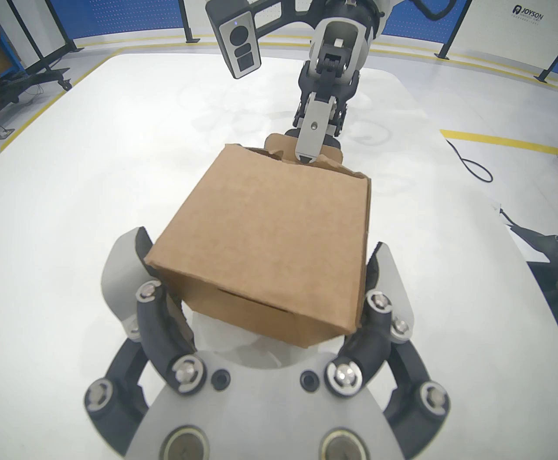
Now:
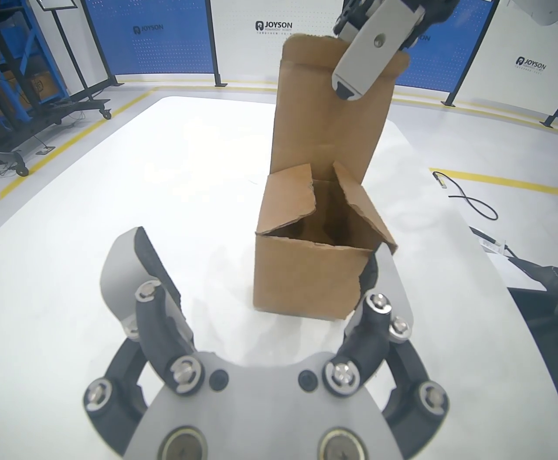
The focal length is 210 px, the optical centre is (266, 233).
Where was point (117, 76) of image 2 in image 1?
[76, 41]
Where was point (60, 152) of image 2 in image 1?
[19, 133]
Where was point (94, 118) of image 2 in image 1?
[54, 91]
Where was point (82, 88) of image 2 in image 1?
[37, 58]
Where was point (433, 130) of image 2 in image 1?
[427, 85]
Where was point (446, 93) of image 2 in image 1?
[440, 44]
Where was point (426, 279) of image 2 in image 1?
[452, 286]
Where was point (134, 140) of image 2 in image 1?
[70, 114]
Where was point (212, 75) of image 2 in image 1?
[182, 29]
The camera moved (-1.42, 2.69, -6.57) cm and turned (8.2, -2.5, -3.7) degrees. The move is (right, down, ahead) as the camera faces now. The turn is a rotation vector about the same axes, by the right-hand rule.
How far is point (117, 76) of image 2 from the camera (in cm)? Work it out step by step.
Same point in image 1: (76, 41)
Lens distortion: too large to triangulate
Depth ≈ 273.1 cm
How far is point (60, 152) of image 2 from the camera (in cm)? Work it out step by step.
Same point in image 1: (19, 133)
Lens distortion: too large to triangulate
Depth ≈ 157.7 cm
